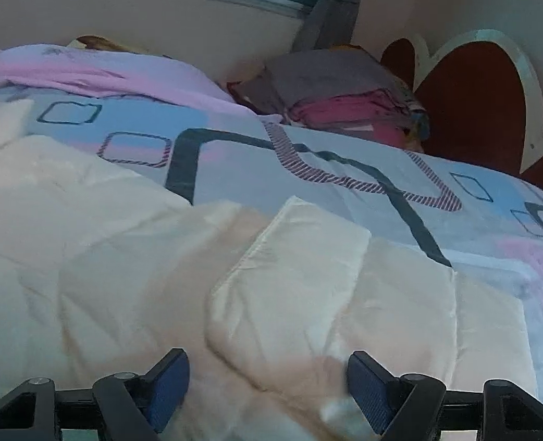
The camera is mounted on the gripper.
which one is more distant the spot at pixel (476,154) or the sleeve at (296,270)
spot at pixel (476,154)

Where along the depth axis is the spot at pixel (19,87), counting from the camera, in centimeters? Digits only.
48.1

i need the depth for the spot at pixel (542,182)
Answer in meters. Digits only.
0.955

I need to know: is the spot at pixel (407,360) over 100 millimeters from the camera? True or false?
True

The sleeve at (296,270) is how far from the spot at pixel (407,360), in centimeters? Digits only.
6.1

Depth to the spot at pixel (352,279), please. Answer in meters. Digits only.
0.176

